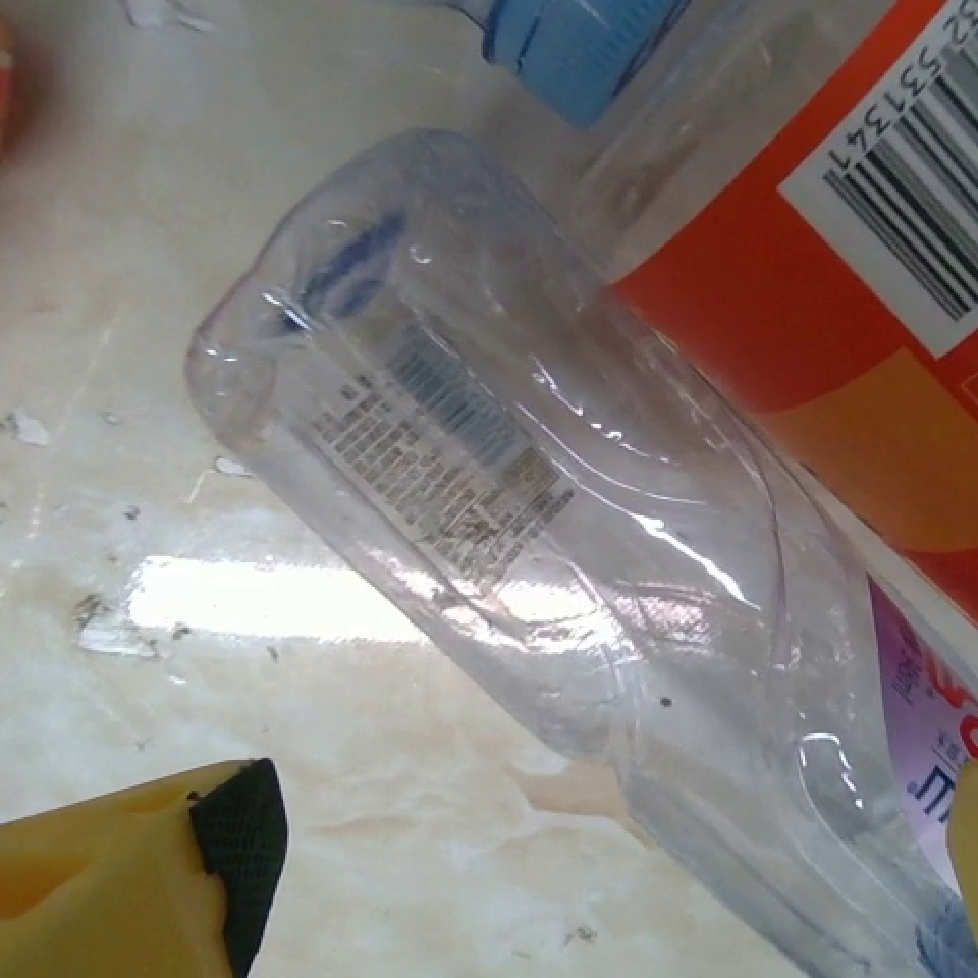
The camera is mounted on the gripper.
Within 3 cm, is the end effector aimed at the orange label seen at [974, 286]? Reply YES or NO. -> NO
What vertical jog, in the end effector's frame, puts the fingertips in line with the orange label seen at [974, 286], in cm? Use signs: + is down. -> -5.8
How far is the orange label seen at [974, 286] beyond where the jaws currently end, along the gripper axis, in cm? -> 0.8
